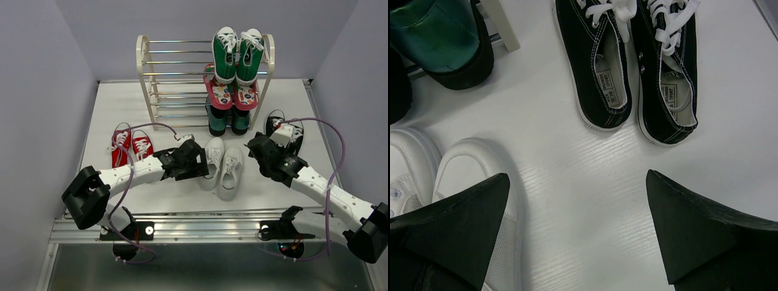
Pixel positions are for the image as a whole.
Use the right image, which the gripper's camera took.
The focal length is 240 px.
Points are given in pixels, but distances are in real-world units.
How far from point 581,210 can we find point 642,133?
11.8 cm

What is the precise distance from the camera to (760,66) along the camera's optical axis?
31.5cm

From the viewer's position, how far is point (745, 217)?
0.258 feet

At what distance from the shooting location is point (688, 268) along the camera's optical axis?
9.1cm

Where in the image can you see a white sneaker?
[475,183]

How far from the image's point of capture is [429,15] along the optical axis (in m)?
0.190

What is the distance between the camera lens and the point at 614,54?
25.8 centimetres

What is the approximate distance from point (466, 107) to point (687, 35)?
0.279 metres

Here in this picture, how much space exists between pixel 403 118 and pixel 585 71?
0.241 m

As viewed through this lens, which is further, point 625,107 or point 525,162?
point 525,162

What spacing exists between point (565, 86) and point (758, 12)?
28.5 centimetres

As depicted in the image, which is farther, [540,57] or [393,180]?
[540,57]

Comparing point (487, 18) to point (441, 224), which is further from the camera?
point (487, 18)

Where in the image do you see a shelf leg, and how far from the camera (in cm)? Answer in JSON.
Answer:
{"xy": [508, 27], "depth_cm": 27.2}

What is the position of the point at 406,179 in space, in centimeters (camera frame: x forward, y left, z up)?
(24.6, 18.5, -3.4)

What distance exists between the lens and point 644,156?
29.6 centimetres

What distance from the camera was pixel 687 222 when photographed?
9.0 cm

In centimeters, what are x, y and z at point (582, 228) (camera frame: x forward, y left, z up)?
(28.4, 0.2, -9.6)

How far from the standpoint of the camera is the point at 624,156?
0.972 feet
